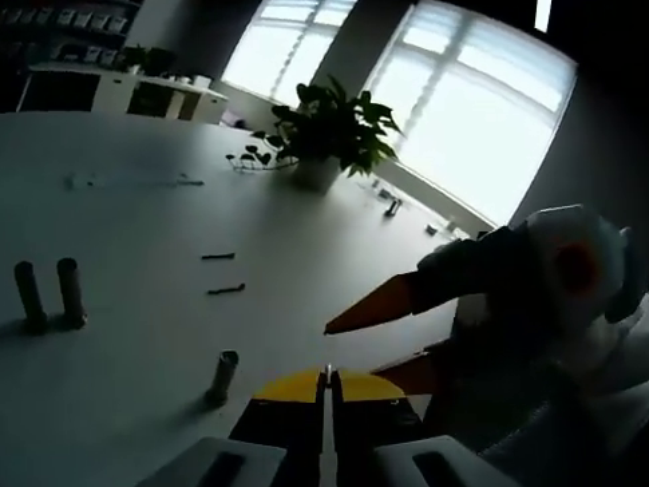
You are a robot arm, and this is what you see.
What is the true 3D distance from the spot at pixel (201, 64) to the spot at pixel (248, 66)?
It's about 125.2 cm.
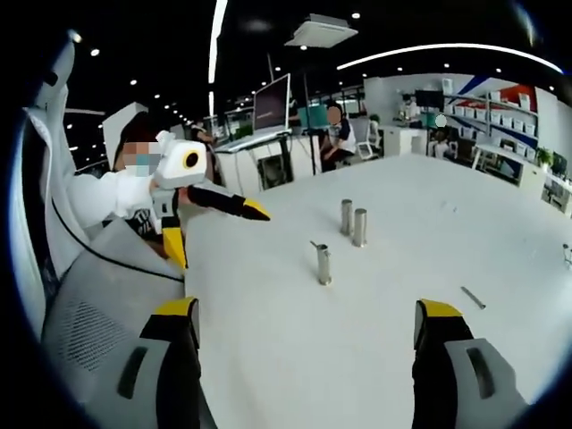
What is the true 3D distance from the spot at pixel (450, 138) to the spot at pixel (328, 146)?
It's about 311.5 cm.
